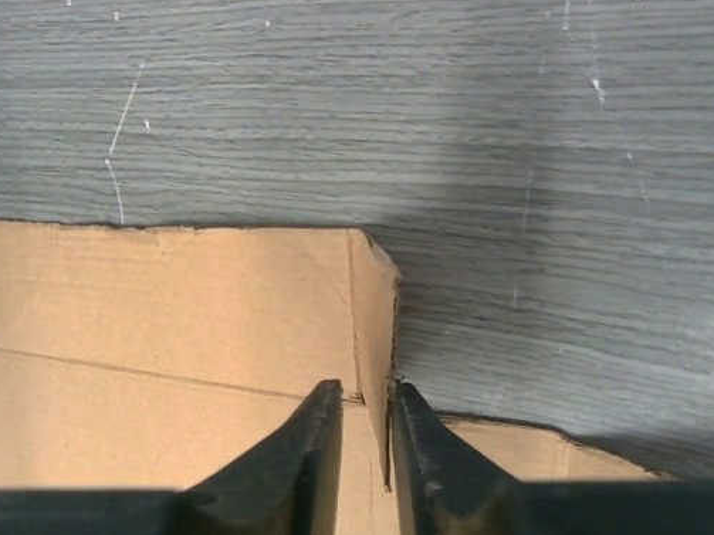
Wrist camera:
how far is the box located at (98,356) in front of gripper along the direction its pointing It's 5 cm.
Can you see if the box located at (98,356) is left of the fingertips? yes
